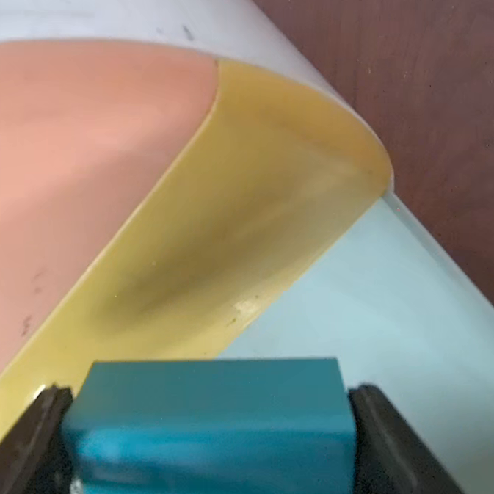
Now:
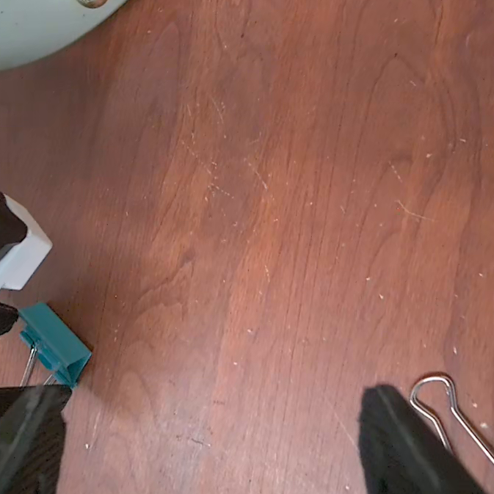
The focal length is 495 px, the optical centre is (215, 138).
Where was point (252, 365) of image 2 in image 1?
out of view
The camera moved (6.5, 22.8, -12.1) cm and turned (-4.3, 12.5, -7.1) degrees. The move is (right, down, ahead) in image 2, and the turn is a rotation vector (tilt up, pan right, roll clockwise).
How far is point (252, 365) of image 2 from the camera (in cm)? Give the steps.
Same point in image 1: out of view, so can't triangulate
Depth ≈ 27.0 cm
